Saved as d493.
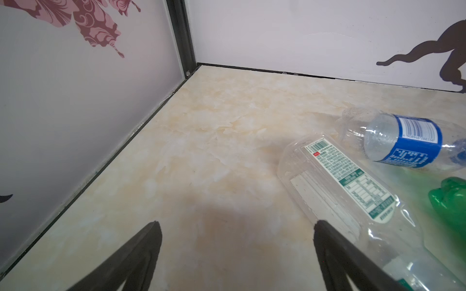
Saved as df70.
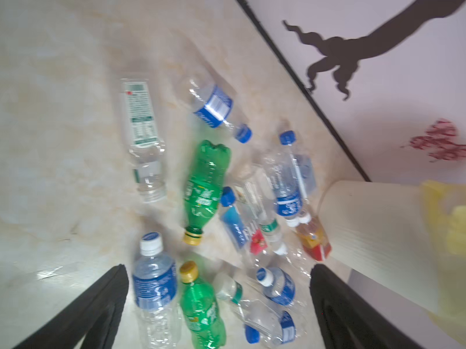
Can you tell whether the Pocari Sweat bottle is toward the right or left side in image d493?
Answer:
Right.
